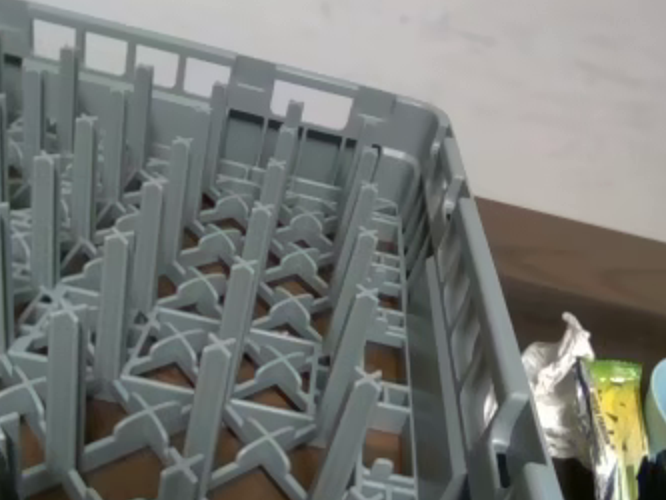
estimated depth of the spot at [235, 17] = 22.0 inches
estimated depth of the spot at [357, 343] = 11.3 inches
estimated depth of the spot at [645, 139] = 23.6 inches
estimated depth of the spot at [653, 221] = 25.3 inches
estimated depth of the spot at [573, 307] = 19.1 inches
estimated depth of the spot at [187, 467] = 7.3 inches
